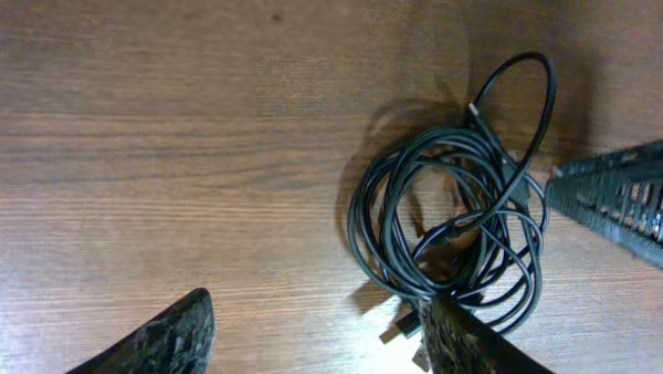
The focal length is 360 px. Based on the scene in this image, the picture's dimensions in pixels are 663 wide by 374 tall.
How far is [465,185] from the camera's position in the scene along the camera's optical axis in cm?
21.2

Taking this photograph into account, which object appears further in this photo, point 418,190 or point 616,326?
point 616,326

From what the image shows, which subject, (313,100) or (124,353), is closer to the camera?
(124,353)

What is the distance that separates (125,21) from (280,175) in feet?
0.33

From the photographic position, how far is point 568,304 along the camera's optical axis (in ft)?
0.87

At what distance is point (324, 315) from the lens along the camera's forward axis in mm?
213

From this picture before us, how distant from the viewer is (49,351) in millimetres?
176

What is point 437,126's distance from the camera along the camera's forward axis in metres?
0.21

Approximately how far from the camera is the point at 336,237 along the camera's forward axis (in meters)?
0.21

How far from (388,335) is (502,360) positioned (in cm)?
17.7

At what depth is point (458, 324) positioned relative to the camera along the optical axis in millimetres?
78

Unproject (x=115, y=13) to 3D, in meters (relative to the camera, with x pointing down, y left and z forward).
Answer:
(-0.079, 0.099, 0.161)

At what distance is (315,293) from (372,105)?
0.11 metres

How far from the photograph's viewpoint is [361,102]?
0.652 feet

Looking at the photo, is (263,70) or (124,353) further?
(263,70)

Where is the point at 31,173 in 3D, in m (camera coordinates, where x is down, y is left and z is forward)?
(-0.006, 0.138, 0.162)

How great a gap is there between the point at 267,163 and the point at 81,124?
88mm

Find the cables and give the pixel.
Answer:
[449,220]
